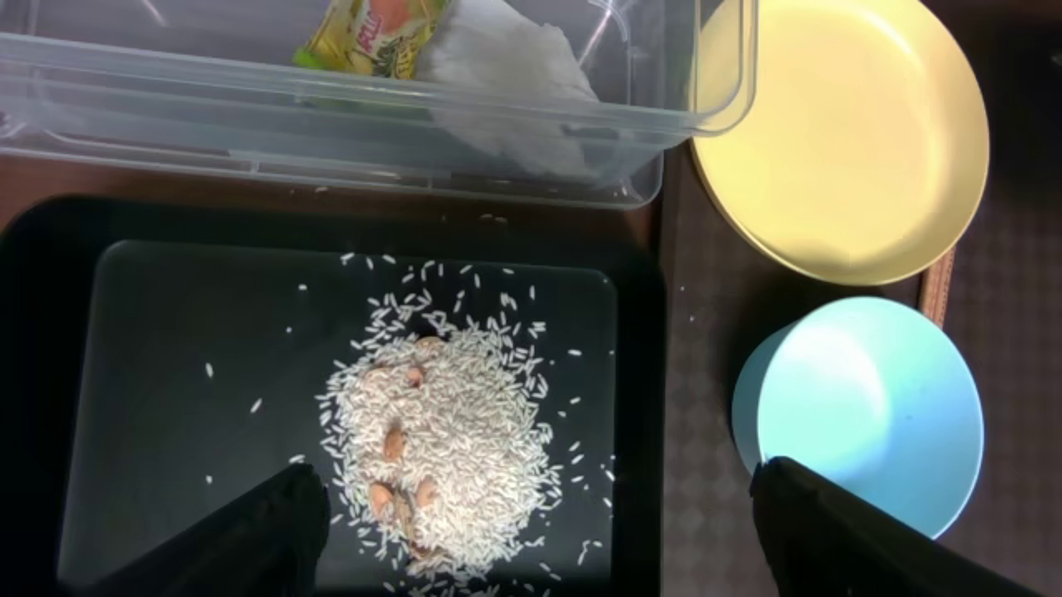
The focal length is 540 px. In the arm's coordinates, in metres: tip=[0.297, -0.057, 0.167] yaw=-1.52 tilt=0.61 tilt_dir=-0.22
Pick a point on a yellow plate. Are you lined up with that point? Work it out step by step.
Yellow plate: at (842, 176)
Going straight down, the gripper lands at: (467, 413)
Offset right in the image ~ 0.213 m
Offset up in the image ~ 0.133 m
Image right, in the arm's axes = (cos(yaw), sin(yaw)) = (cos(-1.52), sin(-1.52)) = (0.051, -0.999)
Image up, in the arm's axes = (-sin(yaw), cos(yaw)) = (0.999, 0.051)
Move = offset right * image right + offset up * image up = 0.213 * (0.051, -0.999) + 0.133 * (0.999, 0.051) = (0.144, -0.206) m
Goal = tip + move = (0.297, -0.057) + (0.144, -0.206) = (0.441, -0.263) m
Distance to move = sqrt(0.144**2 + (-0.206)**2) = 0.251 m
Lined up (within 0.02 m)? 0.251 >= 0.02, so no
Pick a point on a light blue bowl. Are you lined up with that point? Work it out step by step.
Light blue bowl: at (857, 403)
Going straight down, the gripper lands at: (467, 413)
Offset right in the image ~ 0.213 m
Offset up in the image ~ 0.003 m
Image right, in the arm's axes = (cos(yaw), sin(yaw)) = (cos(-1.52), sin(-1.52)) = (0.051, -0.999)
Image up, in the arm's axes = (-sin(yaw), cos(yaw)) = (0.999, 0.051)
Move = offset right * image right + offset up * image up = 0.213 * (0.051, -0.999) + 0.003 * (0.999, 0.051) = (0.014, -0.213) m
Goal = tip + move = (0.297, -0.057) + (0.014, -0.213) = (0.311, -0.270) m
Distance to move = sqrt(0.014**2 + (-0.213)**2) = 0.213 m
Lined up (within 0.02 m)? 0.213 >= 0.02, so no
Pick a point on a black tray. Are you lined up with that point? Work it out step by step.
Black tray: at (130, 425)
Going straight down, the gripper lands at: (467, 413)
Offset right in the image ~ -0.150 m
Offset up in the image ~ -0.005 m
Image right, in the arm's axes = (cos(yaw), sin(yaw)) = (cos(-1.52), sin(-1.52)) = (0.051, -0.999)
Image up, in the arm's axes = (-sin(yaw), cos(yaw)) = (0.999, 0.051)
Move = offset right * image right + offset up * image up = -0.150 * (0.051, -0.999) + (-0.005) * (0.999, 0.051) = (-0.013, 0.150) m
Goal = tip + move = (0.297, -0.057) + (-0.013, 0.150) = (0.284, 0.093) m
Distance to move = sqrt((-0.013)**2 + 0.150**2) = 0.151 m
Lined up (within 0.02 m)? 0.151 >= 0.02, so no
